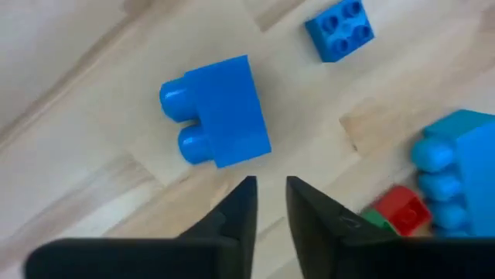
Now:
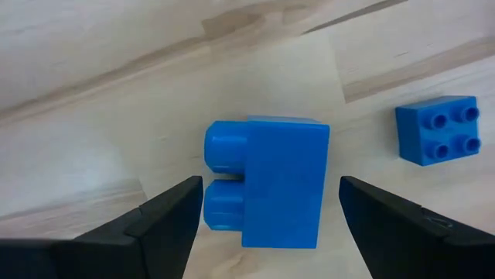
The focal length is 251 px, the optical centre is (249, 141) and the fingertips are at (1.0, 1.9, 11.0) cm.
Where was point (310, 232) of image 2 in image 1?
[261, 139]
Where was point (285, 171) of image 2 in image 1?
[226, 102]
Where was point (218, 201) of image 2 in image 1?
[190, 144]
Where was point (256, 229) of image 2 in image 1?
[222, 152]
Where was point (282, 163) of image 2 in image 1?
[222, 96]
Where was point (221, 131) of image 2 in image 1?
[169, 90]
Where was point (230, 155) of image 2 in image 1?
[183, 106]
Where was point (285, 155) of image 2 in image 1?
[221, 90]
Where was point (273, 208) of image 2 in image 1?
[228, 132]
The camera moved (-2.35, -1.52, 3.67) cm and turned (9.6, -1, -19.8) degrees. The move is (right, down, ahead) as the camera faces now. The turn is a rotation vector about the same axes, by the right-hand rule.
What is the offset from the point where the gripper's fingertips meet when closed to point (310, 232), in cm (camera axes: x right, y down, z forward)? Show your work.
Same point in image 1: (261, 139)
Lens distortion: small
With the camera's turn undone = (261, 139) rotated by (-9.6, 1, 19.8) degrees = (258, 186)
Shift in x = 258 − 310 = -52 px
Pixels from centre = 258 − 249 = 9 px
Depth = (focal length × move right − pixels from centre × move ahead) ÷ shift = (251 × (-2.35) − 9 × 3.67) ÷ (-52) = (-589.85 − 33.03) ÷ (-52) = -622.88 ÷ (-52) = 12.0 cm
Right of the camera = (x − centre x) × depth ÷ focal length = (310 − 249) × 12.0 ÷ 251 = 2.9 cm
Down from the camera = (y − centre y) × depth ÷ focal length = (232 − 141) × 12.0 ÷ 251 = 4.4 cm
Offset = (right, down, depth) − fingertips = (2.9, 4.4, 12.0) − (1.0, 1.9, 11.0) = (1.9, 2.5, 1.0) cm
Between the fingers? no
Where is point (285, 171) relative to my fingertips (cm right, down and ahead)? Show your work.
Same point in image 1: (226, 102)
Lens distortion: small
With the camera's turn undone = (226, 102) rotated by (-9.6, 1, 19.8) degrees = (238, 139)
Shift in x = 238 − 285 = -47 px
Pixels from centre = 238 − 249 = -11 px
Depth = (focal length × move right − pixels from centre × move ahead) ÷ shift = (251 × (-2.35) − (-11) × 3.67) ÷ (-47) = (-589.85 − (-40.37)) ÷ (-47) = -549.48 ÷ (-47) = 11.7 cm
Right of the camera = (x − centre x) × depth ÷ focal length = (285 − 249) × 11.7 ÷ 251 = 1.7 cm
Down from the camera = (y − centre y) × depth ÷ focal length = (171 − 141) × 11.7 ÷ 251 = 1.4 cm
Offset = (right, down, depth) − fingertips = (1.7, 1.4, 11.7) − (1.0, 1.9, 11.0) = (0.7, -0.5, 0.7) cm
Between the fingers? maybe
